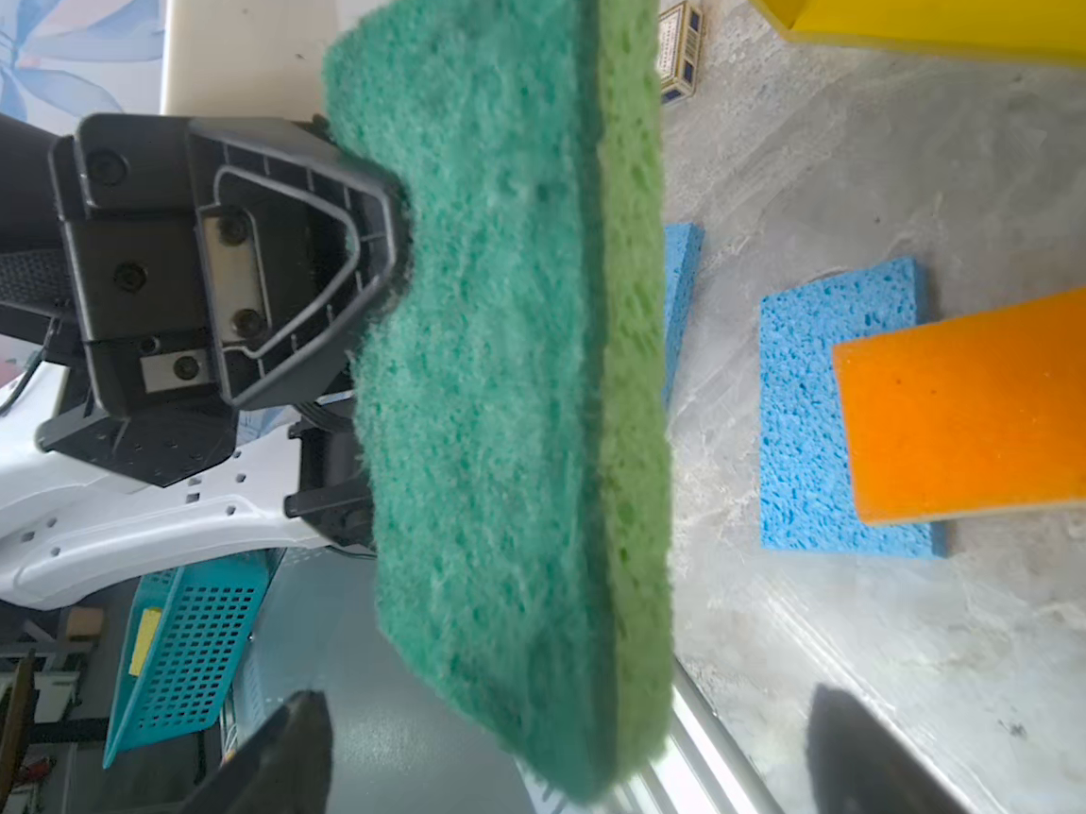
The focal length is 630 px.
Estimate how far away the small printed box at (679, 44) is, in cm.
40.7
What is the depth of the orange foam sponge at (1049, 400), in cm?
20.7
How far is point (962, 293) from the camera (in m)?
0.27
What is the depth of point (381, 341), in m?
0.12
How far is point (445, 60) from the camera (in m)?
0.09
